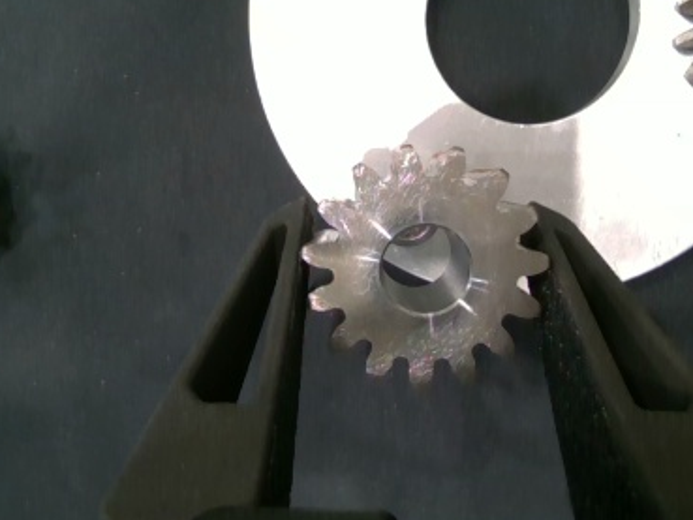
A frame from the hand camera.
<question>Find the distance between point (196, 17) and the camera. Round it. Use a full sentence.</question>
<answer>Seen from the camera, point (196, 17) lies at a depth of 16 centimetres.</answer>
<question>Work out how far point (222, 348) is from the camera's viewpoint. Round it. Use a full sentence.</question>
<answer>From the viewpoint of this photo, point (222, 348) is 9 centimetres away.</answer>
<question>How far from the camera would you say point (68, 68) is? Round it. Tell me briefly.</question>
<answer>The camera's distance to point (68, 68) comes out to 16 centimetres.</answer>
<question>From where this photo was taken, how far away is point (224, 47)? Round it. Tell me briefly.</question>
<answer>From the lens, point (224, 47) is about 16 centimetres away.</answer>
